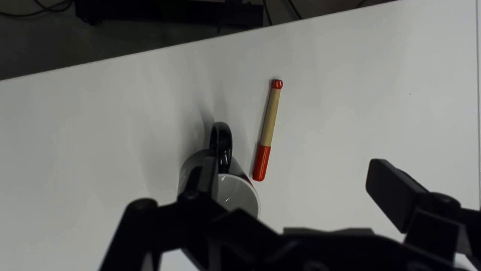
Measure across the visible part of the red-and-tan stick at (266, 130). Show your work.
Real size ≈ 13.8 cm
Endpoints: (257, 180), (277, 79)
Size in the image = sqrt((277 - 257)^2 + (180 - 79)^2) = 103 px
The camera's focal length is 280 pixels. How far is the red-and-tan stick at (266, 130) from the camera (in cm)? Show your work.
Depth = focal length * real size / size in the image = 280 * 13.8 / 103 = 37.5 cm
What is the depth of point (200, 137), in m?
0.37
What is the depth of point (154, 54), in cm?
34.0
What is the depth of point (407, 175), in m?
0.14
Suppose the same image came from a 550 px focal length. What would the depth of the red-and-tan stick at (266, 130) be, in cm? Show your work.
Depth = focal length * real size / size in the image = 550 * 13.8 / 103 = 73.7 cm
